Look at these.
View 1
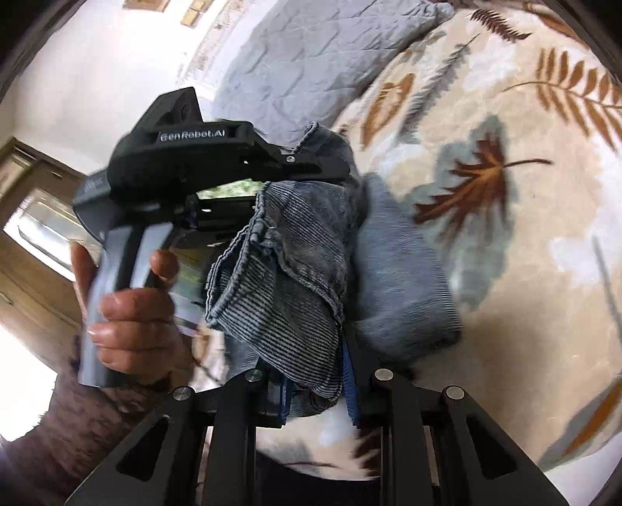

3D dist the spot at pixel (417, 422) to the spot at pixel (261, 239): 8.3 cm
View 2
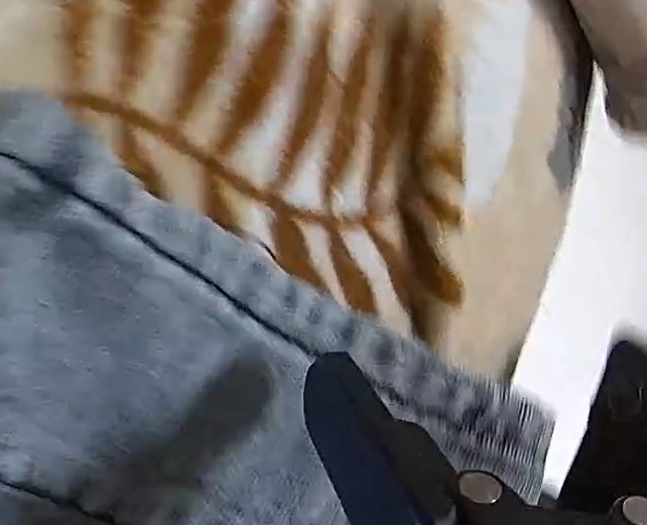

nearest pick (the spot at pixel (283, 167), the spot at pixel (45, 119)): the spot at pixel (45, 119)
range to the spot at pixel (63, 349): 11.6 cm
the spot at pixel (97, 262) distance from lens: 11.8 cm
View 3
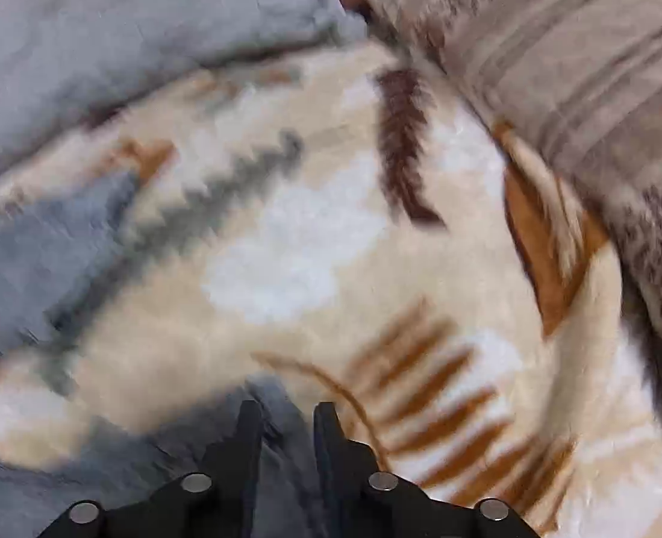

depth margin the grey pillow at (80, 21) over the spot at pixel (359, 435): 14.3 cm
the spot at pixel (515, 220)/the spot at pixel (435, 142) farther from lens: the spot at pixel (435, 142)
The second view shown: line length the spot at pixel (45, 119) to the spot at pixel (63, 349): 4.7 cm
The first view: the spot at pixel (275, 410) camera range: 6.9 cm
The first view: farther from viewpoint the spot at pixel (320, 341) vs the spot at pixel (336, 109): the spot at pixel (336, 109)
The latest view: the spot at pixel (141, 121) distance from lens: 32.6 cm
